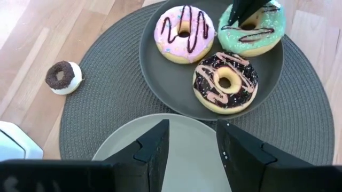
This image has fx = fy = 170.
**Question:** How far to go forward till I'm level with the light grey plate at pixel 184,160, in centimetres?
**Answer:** 8.1 cm

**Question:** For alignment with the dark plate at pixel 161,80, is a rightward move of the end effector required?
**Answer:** no

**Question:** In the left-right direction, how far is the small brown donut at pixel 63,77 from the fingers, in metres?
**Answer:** left 0.157 m

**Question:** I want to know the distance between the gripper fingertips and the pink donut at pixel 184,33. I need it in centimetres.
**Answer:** 17.0 cm

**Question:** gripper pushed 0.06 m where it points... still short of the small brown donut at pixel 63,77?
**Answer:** yes

